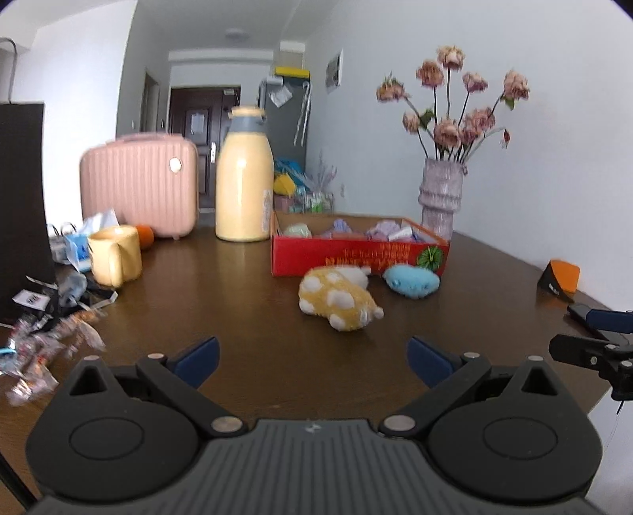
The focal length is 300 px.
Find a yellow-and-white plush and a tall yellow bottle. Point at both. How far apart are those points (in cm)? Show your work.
Yellow-and-white plush: at (335, 294), depth ~ 35.0 cm
Tall yellow bottle: at (245, 172), depth ~ 63.1 cm
Difference across the image ~ 30.1 cm
Depth difference = 63.1 - 35.0 = 28.1 cm
Distance = sqrt(difference across the image**2 + depth difference**2) = sqrt(30.1**2 + 28.1**2) = 41.2 cm
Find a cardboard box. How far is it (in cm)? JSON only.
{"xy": [293, 256], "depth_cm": 48.6}
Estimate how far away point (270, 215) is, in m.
0.692
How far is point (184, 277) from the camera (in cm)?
46.2
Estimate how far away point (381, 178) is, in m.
1.608
